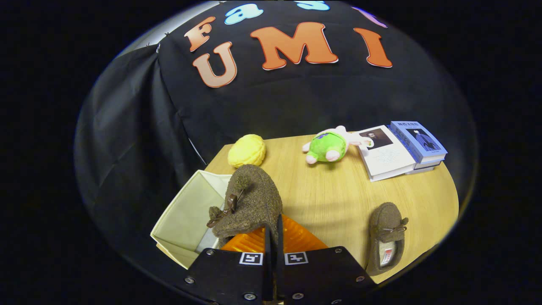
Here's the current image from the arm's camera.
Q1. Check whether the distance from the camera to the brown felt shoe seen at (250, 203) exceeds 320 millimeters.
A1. No

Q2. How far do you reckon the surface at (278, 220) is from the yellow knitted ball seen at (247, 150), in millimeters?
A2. Around 423 millimeters

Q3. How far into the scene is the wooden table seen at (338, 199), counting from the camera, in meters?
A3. Around 0.345 meters

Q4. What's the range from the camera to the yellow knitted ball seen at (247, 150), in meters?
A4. Around 0.514 meters

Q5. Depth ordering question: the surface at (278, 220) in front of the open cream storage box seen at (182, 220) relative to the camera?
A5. Yes

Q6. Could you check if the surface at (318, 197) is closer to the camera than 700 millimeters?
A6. Yes

